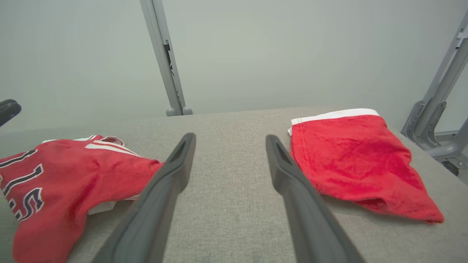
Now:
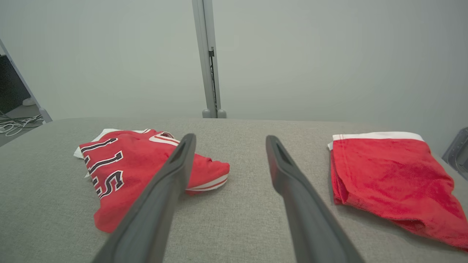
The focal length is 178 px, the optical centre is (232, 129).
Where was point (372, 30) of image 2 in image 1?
[325, 13]
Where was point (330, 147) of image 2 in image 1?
[290, 132]
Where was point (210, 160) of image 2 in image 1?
[156, 162]
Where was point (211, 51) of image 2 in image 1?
[166, 44]
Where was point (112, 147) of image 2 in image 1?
[31, 160]
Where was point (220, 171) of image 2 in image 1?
hidden
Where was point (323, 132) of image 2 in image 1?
[285, 118]
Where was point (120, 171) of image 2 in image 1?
[38, 189]
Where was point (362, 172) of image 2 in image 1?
[320, 155]
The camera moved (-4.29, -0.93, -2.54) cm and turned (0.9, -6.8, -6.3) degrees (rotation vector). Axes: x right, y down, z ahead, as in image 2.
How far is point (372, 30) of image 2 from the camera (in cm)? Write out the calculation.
In image 1: (325, 13)
Lens distortion: too large to triangulate
Depth ≈ 53.3 cm
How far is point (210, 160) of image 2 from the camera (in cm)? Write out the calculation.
In image 1: (156, 162)
Lens distortion: small
With the camera's turn undone = (156, 162) rotated by (-0.9, 6.8, 6.3) degrees = (177, 156)
Disparity in x = 177 − 210 = -33 px
Pixels from centre = 177 − 232 = -55 px
Depth = (focal length × move right − pixels from centre × move ahead) / disparity = (178 × (-4.29) − (-55) × (-2.54)) / (-33) = (-763.62 − 139.7) / (-33) = -903.32 / (-33) = 27.4 cm
